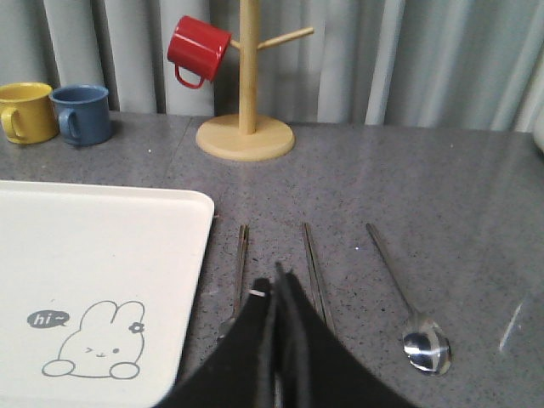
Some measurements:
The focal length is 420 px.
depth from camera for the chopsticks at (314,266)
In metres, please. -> 0.401 metres.
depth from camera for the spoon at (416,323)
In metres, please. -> 0.351 metres.
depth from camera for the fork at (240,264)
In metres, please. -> 0.400 metres.
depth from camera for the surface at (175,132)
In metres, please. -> 0.642 metres.
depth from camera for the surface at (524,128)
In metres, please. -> 0.715 metres.
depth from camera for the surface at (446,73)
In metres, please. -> 0.672 metres.
